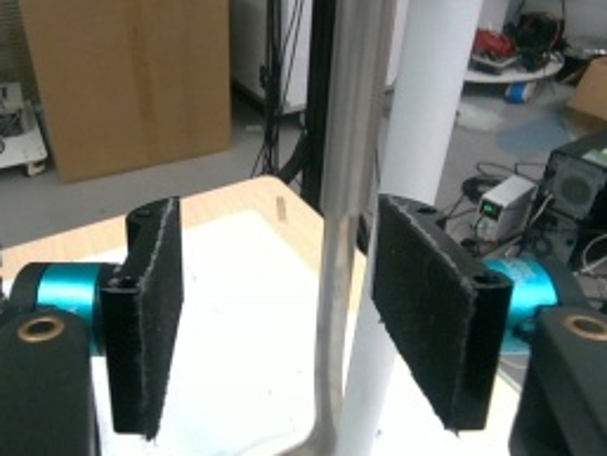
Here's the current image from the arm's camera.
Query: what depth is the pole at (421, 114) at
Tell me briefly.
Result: The pole at (421, 114) sits about 0.16 m away.
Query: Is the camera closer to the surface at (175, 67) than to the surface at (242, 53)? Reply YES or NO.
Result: YES
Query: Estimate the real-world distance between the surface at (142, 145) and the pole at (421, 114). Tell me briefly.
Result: Around 2.00 m.
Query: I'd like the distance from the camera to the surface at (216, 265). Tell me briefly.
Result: About 0.64 m.
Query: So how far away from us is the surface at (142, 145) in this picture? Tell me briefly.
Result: That's 2.01 m.
